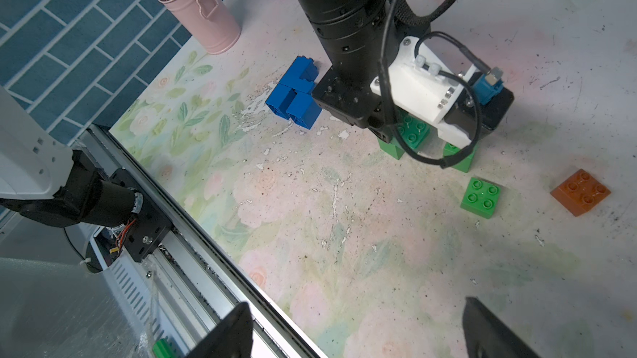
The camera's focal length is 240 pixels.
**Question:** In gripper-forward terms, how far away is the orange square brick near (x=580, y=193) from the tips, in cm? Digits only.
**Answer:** 14

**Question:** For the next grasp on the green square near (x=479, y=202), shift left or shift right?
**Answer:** right

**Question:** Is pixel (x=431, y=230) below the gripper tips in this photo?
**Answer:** no

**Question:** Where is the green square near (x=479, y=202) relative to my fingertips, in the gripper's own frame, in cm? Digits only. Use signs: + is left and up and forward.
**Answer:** (-14, -6, 16)

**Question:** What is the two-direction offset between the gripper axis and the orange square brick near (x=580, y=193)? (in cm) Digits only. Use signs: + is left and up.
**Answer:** (-22, -4)

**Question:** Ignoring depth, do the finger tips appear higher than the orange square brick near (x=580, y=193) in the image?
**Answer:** no

